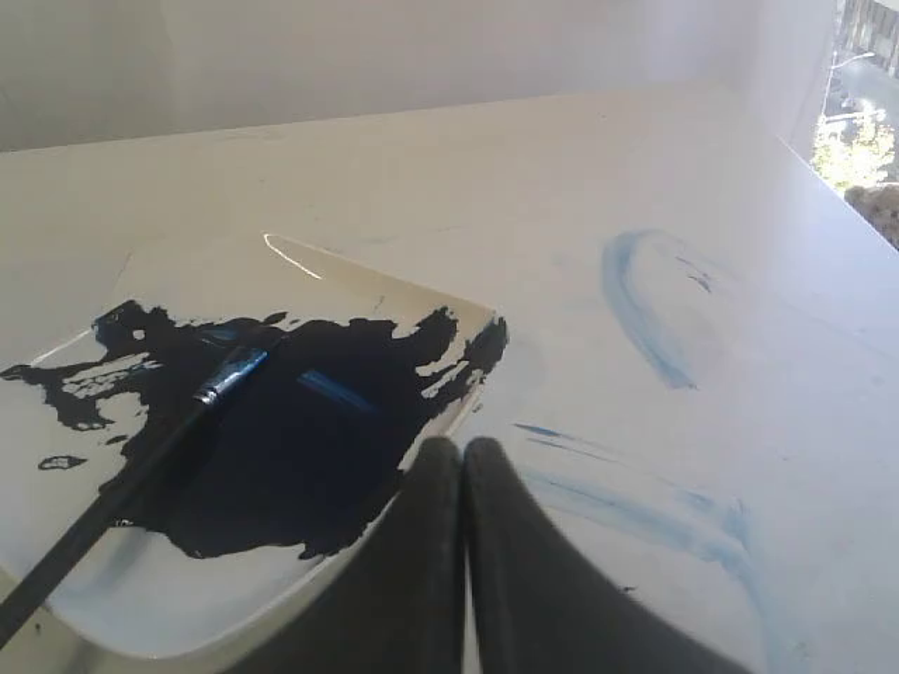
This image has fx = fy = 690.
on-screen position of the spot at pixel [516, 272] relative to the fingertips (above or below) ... above
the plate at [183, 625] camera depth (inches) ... 11
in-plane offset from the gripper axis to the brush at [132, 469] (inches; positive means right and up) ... [-6, -4]
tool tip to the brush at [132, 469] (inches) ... 10
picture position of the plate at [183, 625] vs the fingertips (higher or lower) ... lower
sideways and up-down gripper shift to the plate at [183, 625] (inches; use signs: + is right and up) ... [-4, -5]
